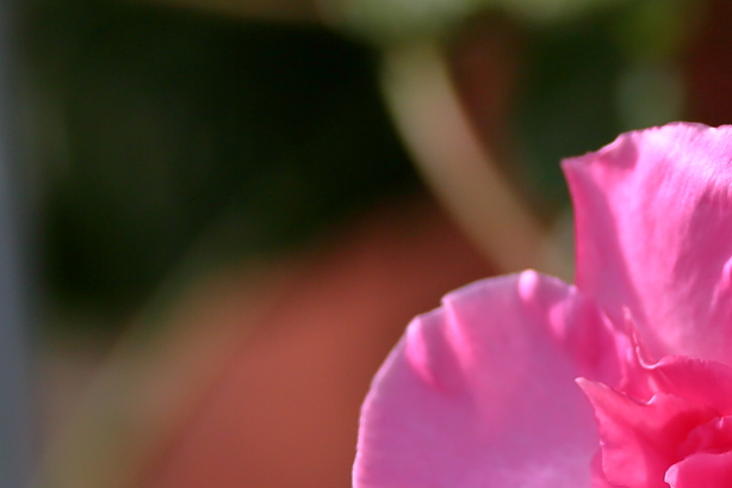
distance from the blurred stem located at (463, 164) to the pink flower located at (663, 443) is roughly 0.145 m
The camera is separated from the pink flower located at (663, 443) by 0.185 m.
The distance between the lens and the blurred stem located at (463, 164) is 0.318 m.
